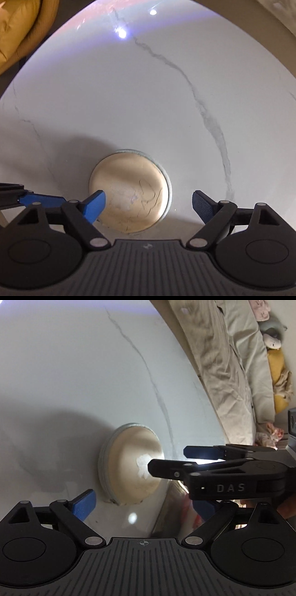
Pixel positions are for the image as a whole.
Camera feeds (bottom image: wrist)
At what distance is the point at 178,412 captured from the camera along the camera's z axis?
35.4cm

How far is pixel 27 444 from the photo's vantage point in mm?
134

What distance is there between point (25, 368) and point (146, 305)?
1.022 feet

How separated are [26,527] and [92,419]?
15.4 cm

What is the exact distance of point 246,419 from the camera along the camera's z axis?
1056 millimetres

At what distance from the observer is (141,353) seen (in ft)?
0.876

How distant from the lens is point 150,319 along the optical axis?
11.48 inches

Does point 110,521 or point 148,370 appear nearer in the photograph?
point 110,521

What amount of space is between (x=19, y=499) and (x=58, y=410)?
100 millimetres

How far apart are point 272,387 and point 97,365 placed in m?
1.720

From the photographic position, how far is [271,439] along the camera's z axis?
1.435m

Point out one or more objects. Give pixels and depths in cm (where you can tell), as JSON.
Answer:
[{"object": "disc", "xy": [129, 466], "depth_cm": 18.3}, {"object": "pale grey band", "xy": [103, 463]}, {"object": "bed", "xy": [229, 357], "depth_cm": 80.4}, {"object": "shiny metal box", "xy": [173, 504], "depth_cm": 32.6}]

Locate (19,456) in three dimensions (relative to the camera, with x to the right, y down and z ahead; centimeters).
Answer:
(-12.1, 0.7, 12.7)

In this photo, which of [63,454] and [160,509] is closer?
[63,454]

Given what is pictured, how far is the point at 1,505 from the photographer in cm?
10.7

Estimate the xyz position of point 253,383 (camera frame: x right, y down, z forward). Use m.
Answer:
(0.974, -0.601, 1.278)

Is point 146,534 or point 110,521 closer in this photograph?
point 110,521

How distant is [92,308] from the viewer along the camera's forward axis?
0.600 feet
